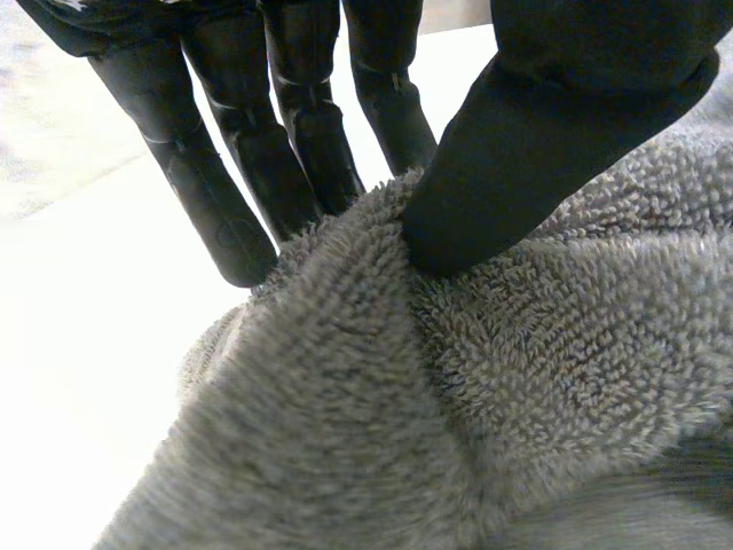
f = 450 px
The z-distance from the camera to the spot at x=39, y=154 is 55.6 centimetres.
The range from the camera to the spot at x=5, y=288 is 38.8 centimetres.
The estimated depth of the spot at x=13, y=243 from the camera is 49.5 centimetres.
